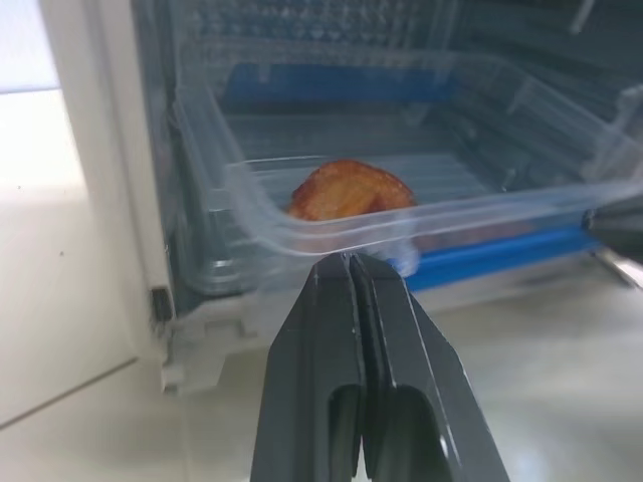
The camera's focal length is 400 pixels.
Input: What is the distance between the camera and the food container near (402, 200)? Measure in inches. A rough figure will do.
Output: 9 in
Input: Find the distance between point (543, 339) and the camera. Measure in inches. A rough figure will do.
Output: 8 in
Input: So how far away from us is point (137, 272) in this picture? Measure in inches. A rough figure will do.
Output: 5 in
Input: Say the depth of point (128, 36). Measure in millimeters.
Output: 88 mm
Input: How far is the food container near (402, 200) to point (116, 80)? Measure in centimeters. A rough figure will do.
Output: 17 cm
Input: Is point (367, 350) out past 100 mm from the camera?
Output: no
